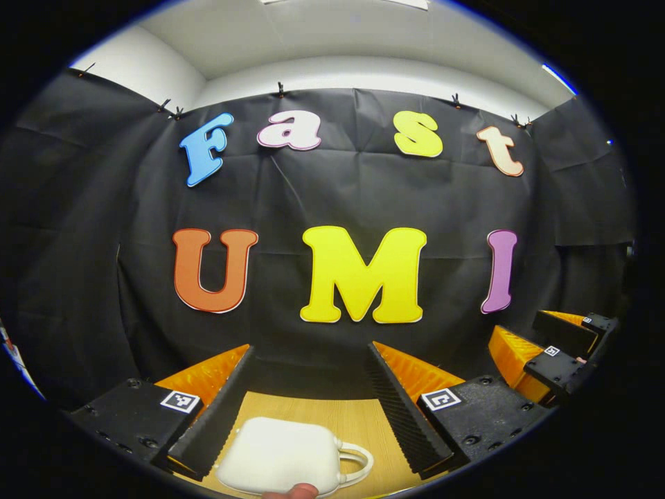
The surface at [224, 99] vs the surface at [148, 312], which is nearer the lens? the surface at [148, 312]
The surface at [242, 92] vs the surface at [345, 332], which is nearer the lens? the surface at [345, 332]
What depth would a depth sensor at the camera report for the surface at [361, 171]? 60.2 cm
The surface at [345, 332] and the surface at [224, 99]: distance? 113.8 cm
